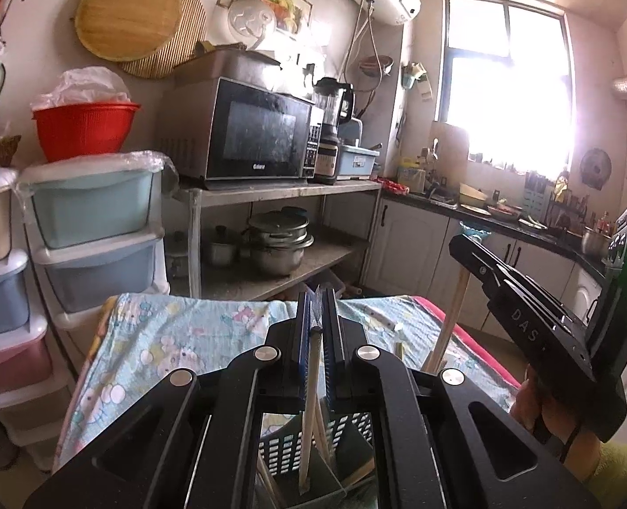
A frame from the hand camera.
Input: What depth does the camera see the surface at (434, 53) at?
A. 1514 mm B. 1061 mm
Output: A.
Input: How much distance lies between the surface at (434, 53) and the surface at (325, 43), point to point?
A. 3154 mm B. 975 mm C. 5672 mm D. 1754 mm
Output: B.
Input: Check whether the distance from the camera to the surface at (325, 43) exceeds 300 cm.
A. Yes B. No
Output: B.
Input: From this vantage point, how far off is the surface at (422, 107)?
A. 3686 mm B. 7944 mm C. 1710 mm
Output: C.
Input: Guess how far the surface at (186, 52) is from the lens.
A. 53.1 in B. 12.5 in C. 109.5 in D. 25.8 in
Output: D.
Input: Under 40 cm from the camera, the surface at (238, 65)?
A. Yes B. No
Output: B.
